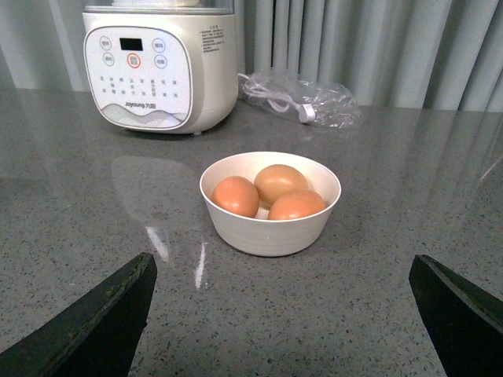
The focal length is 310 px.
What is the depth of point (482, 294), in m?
0.077
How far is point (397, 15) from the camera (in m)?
0.580
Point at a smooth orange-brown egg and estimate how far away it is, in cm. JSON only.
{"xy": [277, 180], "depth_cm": 28.0}
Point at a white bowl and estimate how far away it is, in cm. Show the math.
Pixel: (259, 236)
Opposite edges: (207, 204), (334, 204)
Span in pixels = 334 - 207 = 127 px
Actual span ~ 10.2 cm
Distance = focal length * actual span / span in pixels = 310 * 10.2 / 127 = 24.9 cm
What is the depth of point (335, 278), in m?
0.231
